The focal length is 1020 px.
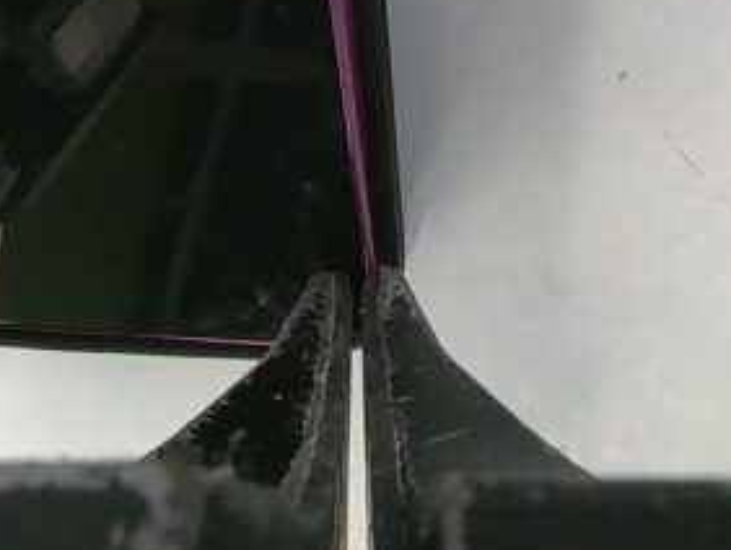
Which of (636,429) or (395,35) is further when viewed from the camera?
(636,429)

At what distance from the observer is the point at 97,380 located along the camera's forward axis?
18.5 cm

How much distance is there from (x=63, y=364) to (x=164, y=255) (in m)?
0.04

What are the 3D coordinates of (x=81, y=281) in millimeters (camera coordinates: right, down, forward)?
(-46, 1, 164)

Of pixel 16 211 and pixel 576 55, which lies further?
pixel 16 211

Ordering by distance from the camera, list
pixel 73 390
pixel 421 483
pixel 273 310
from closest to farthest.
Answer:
1. pixel 421 483
2. pixel 273 310
3. pixel 73 390

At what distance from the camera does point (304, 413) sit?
93mm

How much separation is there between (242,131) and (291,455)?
71mm

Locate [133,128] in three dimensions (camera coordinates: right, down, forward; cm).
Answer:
(-3.4, -2.2, 14.8)

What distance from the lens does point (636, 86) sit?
13.6 cm

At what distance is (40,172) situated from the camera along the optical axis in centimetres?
15.6

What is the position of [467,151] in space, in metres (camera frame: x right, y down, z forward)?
(0.015, -0.018, 0.147)

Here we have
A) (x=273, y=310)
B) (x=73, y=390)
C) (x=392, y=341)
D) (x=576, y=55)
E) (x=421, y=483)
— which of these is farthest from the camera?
(x=73, y=390)

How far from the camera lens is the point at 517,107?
142 mm

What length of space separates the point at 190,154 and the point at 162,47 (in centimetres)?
1.6

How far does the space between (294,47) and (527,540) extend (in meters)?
0.11

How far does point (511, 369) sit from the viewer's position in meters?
0.16

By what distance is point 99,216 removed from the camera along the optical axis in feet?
0.52

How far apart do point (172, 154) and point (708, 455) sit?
95 millimetres

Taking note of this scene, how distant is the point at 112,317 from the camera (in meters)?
0.17

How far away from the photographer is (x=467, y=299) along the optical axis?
0.521 feet

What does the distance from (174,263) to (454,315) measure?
4.4 cm

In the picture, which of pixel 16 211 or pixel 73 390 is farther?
pixel 73 390
